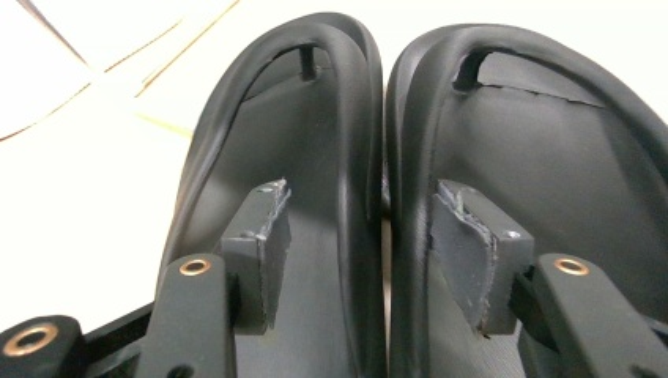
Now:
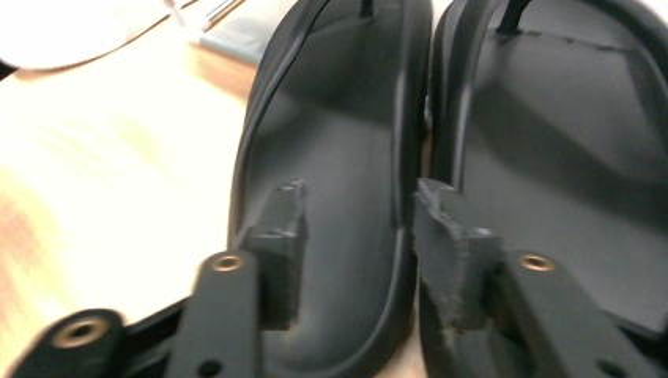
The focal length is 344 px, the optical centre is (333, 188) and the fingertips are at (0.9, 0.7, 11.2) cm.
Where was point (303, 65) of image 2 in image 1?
[238, 142]
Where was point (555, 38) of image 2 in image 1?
[519, 91]
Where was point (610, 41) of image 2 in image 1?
[578, 96]
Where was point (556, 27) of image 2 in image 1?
[519, 79]
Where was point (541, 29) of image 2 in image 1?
[502, 81]
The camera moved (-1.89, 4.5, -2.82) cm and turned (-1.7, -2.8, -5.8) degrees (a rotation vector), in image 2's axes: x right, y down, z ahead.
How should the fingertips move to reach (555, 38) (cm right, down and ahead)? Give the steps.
Match in image 1: (519, 91)
Lens distortion: small
Without the rotation = (519, 91) rotated by (1.7, 2.8, 5.8) degrees = (553, 98)
Shift in y = 98 − 38 = 60 px
Pixels from centre = 98 − 188 = -90 px
Depth = (focal length × move down − pixels from centre × move ahead) ÷ shift = (344 × 4.5 − (-90) × (-2.82)) ÷ 60 = (1548 − 253.8) ÷ 60 = 1294.2 ÷ 60 = 21.6 cm
Right of the camera ≈ 14.1 cm
Down from the camera ≈ -9.6 cm
Offset = (right, down, depth) − fingertips = (14.1, -9.6, 21.6) − (0.9, 0.7, 11.2) = (13.2, -10.3, 10.4) cm
Would closing now pinch that exact spot? no
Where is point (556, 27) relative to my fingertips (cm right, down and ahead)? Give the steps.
Match in image 1: (519, 79)
Lens distortion: small
Without the rotation = (519, 79) rotated by (1.7, 2.8, 5.8) degrees = (554, 85)
Shift in y = 85 − 27 = 58 px
Pixels from centre = 85 − 188 = -103 px
Depth = (focal length × move down − pixels from centre × move ahead) ÷ shift = (344 × 4.5 − (-103) × (-2.82)) ÷ 58 = (1548 − 290.46) ÷ 58 = 1257.54 ÷ 58 = 21.7 cm
Right of the camera ≈ 14.3 cm
Down from the camera ≈ -10.3 cm
Offset = (right, down, depth) − fingertips = (14.3, -10.3, 21.7) − (0.9, 0.7, 11.2) = (13.4, -11.0, 10.5) cm
Would closing now pinch that exact spot? no
